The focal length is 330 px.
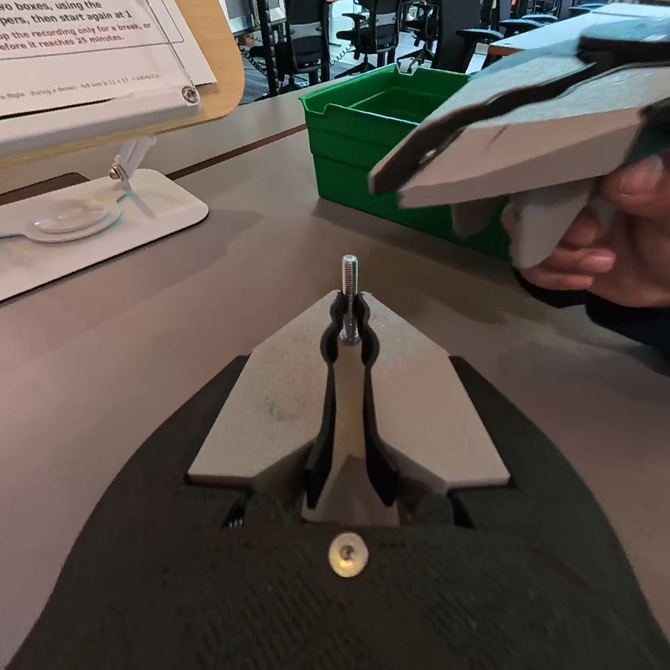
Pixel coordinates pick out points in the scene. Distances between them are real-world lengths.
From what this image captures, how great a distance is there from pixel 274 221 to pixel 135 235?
135 mm

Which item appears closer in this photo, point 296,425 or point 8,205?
point 296,425

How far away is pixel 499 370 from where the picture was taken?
0.754 ft

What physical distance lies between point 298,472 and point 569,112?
0.114m

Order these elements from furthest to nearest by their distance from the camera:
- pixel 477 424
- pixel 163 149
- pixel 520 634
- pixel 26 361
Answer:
pixel 163 149
pixel 26 361
pixel 477 424
pixel 520 634

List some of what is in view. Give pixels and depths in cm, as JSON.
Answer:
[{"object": "green bin", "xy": [354, 136], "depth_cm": 30.8}, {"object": "white stand", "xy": [65, 212], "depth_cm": 34.6}]

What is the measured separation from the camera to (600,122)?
0.081 metres

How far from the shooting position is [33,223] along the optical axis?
0.335 metres

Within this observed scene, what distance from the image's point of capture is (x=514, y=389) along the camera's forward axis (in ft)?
0.720

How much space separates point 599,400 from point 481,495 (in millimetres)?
215

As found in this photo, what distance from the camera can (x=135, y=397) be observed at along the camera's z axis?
220 millimetres

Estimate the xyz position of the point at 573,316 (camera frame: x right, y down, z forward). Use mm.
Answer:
(197, -16, 260)

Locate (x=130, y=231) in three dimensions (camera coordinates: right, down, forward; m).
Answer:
(-0.202, -0.104, 0.338)

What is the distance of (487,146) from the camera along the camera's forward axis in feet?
0.282

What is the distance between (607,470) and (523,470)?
0.177 metres

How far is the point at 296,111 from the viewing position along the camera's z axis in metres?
0.606

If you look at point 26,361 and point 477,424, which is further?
point 26,361

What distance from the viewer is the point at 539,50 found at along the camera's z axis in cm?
13.0
